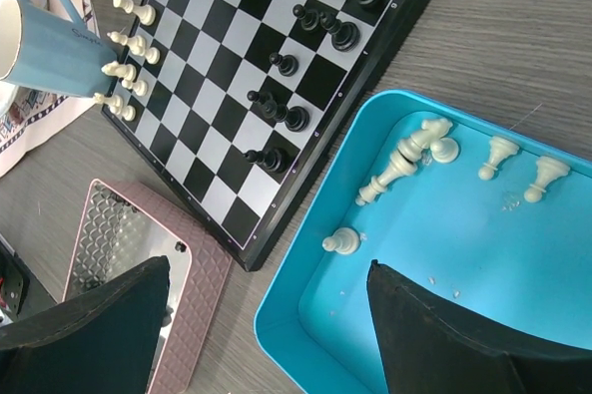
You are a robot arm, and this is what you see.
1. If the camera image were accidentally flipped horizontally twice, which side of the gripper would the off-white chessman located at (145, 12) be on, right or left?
Left.
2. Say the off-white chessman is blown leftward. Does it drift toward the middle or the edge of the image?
The edge.
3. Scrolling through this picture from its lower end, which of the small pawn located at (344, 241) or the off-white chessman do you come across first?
The small pawn.
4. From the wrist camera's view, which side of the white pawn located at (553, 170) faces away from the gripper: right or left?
Right.
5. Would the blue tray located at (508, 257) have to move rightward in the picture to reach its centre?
No.
